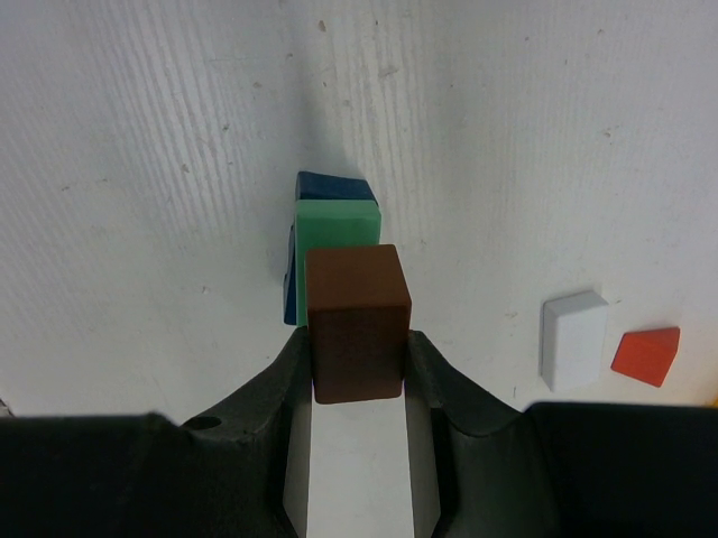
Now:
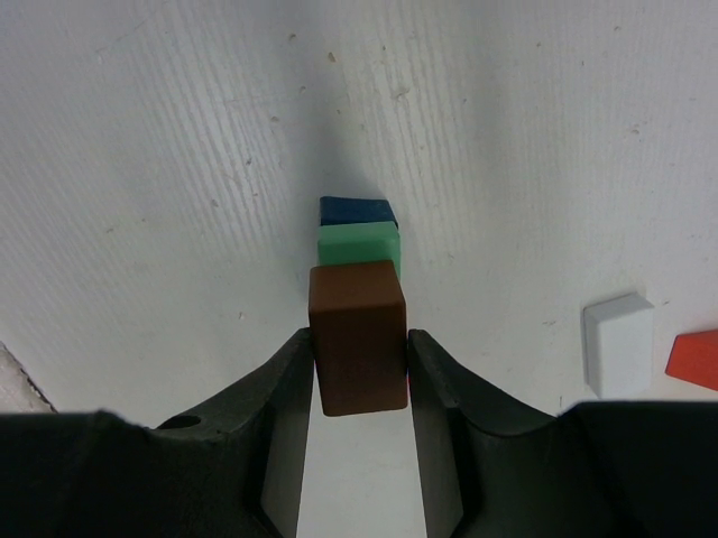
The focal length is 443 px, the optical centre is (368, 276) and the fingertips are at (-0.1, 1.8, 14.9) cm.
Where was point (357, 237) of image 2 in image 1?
[339, 213]
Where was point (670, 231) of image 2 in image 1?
[628, 233]
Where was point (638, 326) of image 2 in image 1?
[593, 323]
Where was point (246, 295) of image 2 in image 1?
[211, 268]
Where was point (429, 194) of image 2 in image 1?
[407, 178]
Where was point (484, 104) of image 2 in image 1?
[469, 92]
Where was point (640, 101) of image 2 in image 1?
[614, 105]
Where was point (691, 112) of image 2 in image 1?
[658, 121]
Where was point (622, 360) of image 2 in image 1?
[575, 354]
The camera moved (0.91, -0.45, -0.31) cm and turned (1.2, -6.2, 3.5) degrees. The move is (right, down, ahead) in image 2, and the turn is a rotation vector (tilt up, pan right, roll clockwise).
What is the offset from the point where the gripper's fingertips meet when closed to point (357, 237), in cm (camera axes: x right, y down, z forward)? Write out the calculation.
Same point in image 1: (339, 213)
Lens distortion: small
Corrected for the turn = (339, 213) rotated by (-1.2, 6.2, -3.5) degrees = (383, 223)
Parallax in x = 383 − 357 = 26 px
Pixels from centre = 383 − 368 = 15 px
Depth = (focal length × move right − pixels from centre × move ahead) / parallax = (443 × 0.91 − 15 × (-0.31)) / 26 = (403.13 − (-4.65)) / 26 = 407.78 / 26 = 15.7 cm
Right of the camera = (x − centre x) × depth / focal length = (357 − 368) × 15.7 / 443 = -0.4 cm
Down from the camera = (y − centre y) × depth / focal length = (237 − 276) × 15.7 / 443 = -1.4 cm
Offset = (right, down, depth) − fingertips = (-0.4, -1.4, 15.7) − (-0.1, 1.8, 14.9) = (-0.3, -3.2, 0.8) cm
Between the fingers? no
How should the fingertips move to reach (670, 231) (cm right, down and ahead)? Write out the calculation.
Same point in image 1: (628, 233)
Lens distortion: small
Corrected for the turn = (628, 233) rotated by (-1.2, 6.2, -3.5) degrees = (693, 221)
Parallax in x = 693 − 670 = 23 px
Pixels from centre = 693 − 368 = 325 px
Depth = (focal length × move right − pixels from centre × move ahead) / parallax = (443 × 0.91 − 325 × (-0.31)) / 23 = (403.13 − (-100.75)) / 23 = 503.88 / 23 = 21.9 cm
Right of the camera ≈ 15.2 cm
Down from the camera ≈ -2.2 cm
Offset = (right, down, depth) − fingertips = (15.2, -2.2, 21.9) − (-0.1, 1.8, 14.9) = (15.3, -4.0, 7.0) cm
Between the fingers? no
